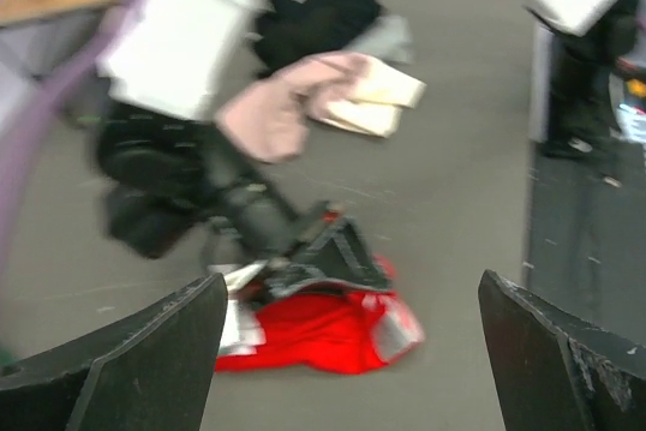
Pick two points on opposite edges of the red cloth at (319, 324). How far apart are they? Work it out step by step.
Real size ≈ 6.6 cm
Edges: (319, 294), (319, 369)
Apparent size = 369 − 294 = 75 px
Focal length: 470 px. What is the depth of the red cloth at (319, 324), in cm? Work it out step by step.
Depth = focal length × real size ÷ apparent size = 470 × 6.6 ÷ 75 = 41.4 cm
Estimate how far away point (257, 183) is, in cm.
37.0
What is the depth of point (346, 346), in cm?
41.1
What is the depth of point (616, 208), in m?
0.447
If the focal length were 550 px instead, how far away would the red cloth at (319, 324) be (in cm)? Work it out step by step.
Depth = focal length × real size ÷ apparent size = 550 × 6.6 ÷ 75 = 48.4 cm
